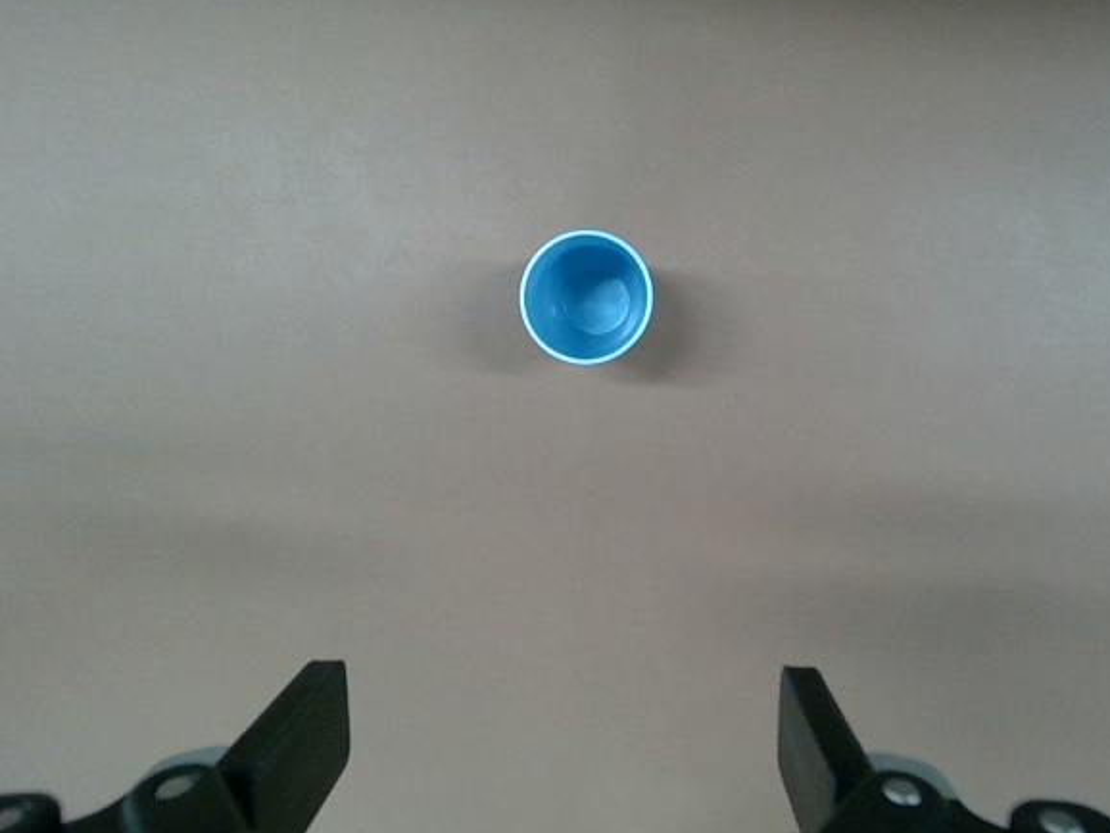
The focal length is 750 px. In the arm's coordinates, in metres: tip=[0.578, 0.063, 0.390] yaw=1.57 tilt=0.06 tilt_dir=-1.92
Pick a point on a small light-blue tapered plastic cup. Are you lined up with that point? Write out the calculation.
Small light-blue tapered plastic cup: pixel (586, 285)
Spot straight below the gripper: (627, 440)
Gap right in the image ≈ -0.028 m
Gap up in the image ≈ 0.115 m
Image right, in the arm's axes = (cos(yaw), sin(yaw)) = (cos(1.57), sin(1.57)) = (0.001, 1.000)
Image up, in the arm's axes = (-sin(yaw), cos(yaw)) = (-1.000, 0.001)
Move = gap right × image right + gap up × image up = -0.028 × (0.001, 1.000) + 0.115 × (-1.000, 0.001) = (-0.115, -0.028) m
Target = tip + move = (0.578, 0.063) + (-0.115, -0.028) = (0.463, 0.035) m
Distance to move = √((-0.115)² + (-0.028)²) = 0.118 m
Lined up (within 0.02 m)? 0.118 ≥ 0.02, so no
